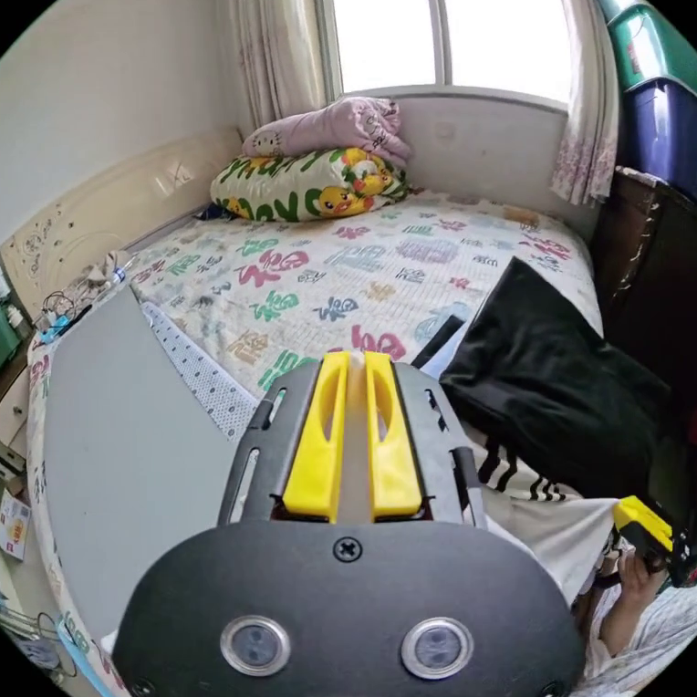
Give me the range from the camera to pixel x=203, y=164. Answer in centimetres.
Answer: 180.3
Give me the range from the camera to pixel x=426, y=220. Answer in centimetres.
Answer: 108.8
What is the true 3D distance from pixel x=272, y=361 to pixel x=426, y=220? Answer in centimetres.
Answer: 98.6
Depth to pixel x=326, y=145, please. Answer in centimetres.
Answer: 112.4
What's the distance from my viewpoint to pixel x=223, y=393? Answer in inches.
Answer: 19.6
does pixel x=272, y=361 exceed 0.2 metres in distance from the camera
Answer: Yes.
